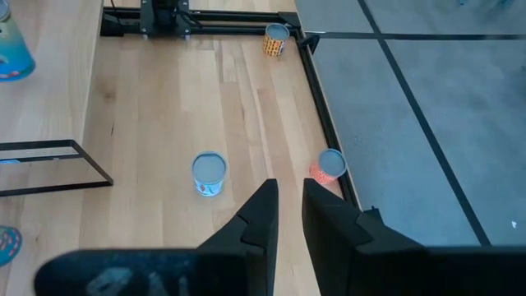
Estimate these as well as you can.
the orange can at pixel column 276, row 32 major axis length (m) = 0.085
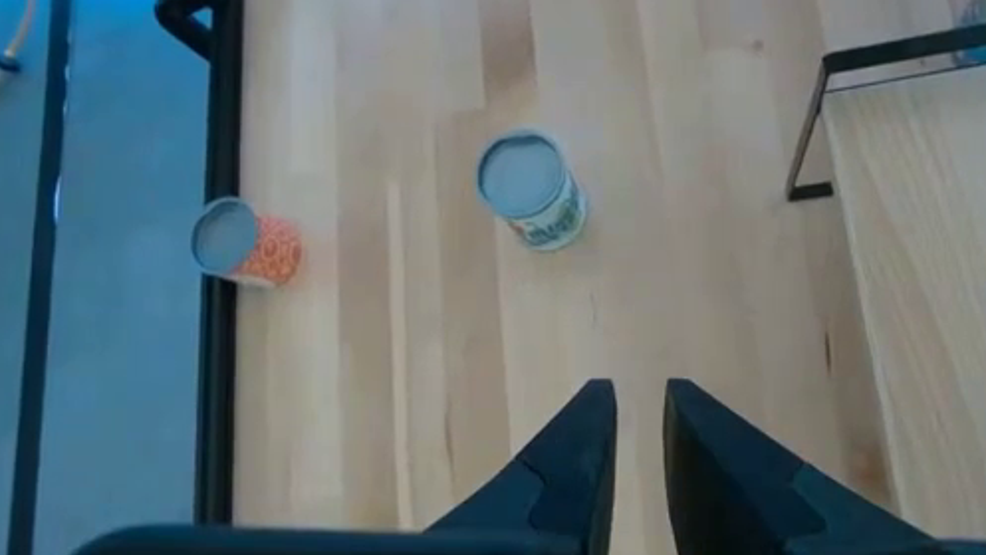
the can at pixel column 528, row 189 major axis length (m) = 0.096
